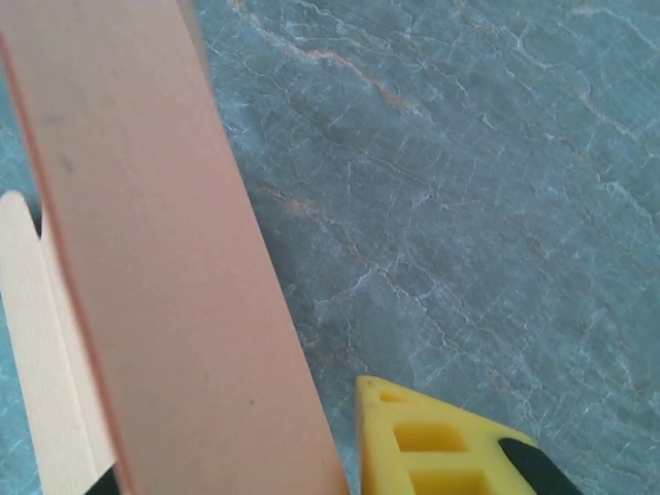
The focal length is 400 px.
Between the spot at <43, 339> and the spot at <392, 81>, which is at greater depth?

The spot at <392, 81>.

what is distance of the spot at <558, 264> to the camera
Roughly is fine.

Roughly 25 centimetres.

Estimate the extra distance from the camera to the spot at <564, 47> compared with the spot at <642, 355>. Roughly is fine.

Roughly 5 centimetres.

